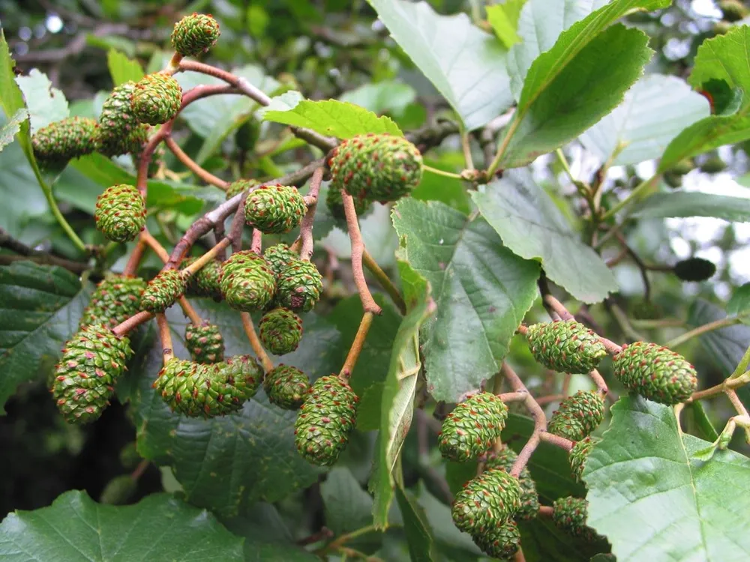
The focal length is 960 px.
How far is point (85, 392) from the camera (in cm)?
19.6
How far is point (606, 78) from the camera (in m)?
0.233
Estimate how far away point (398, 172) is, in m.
0.178
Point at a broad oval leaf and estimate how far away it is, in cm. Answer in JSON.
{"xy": [464, 293], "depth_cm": 22.5}
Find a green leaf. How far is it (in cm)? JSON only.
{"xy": [399, 390], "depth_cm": 17.9}
